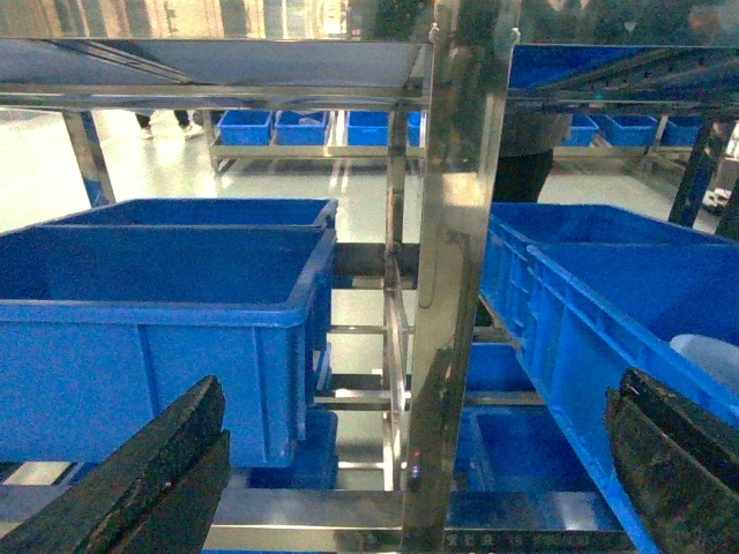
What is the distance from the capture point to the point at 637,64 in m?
0.371

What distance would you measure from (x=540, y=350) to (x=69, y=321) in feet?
1.577

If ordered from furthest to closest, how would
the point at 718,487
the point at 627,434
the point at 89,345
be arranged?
the point at 89,345 > the point at 627,434 > the point at 718,487

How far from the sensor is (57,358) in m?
0.411

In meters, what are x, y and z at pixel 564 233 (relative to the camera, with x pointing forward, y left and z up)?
(1.071, -0.424, 0.127)

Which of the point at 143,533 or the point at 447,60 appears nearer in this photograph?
the point at 143,533

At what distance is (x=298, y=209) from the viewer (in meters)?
1.015

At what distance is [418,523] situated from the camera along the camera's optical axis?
0.399 metres

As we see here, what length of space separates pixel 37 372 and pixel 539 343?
51.8 cm

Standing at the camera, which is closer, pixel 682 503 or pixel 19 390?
pixel 682 503

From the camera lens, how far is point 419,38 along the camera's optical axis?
0.744ft

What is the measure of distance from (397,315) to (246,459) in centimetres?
43.3

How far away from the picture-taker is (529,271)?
625 mm

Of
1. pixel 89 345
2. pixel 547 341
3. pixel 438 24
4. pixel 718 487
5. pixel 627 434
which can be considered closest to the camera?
pixel 718 487

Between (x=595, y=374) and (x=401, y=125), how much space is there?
68.4 cm

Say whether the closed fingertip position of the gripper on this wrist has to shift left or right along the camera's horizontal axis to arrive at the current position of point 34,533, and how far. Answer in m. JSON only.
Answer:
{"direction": "left", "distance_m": 0.057}

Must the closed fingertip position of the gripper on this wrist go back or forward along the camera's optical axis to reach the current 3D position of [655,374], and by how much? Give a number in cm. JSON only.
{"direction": "forward", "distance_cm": 24.9}

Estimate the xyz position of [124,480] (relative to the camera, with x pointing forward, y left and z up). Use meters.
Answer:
(0.072, 0.039, -0.030)

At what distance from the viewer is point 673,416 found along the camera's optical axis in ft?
0.271

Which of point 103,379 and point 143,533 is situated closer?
point 143,533

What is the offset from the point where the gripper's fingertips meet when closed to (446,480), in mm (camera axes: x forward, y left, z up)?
(273, -45, -132)

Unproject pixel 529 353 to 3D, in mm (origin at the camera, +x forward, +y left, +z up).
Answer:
(584, -188, -82)

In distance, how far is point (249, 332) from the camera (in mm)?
396

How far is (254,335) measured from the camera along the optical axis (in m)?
0.392

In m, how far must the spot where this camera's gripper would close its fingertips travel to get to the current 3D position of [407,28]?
0.187

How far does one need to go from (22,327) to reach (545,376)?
517 millimetres

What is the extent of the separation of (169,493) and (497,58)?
0.222 meters
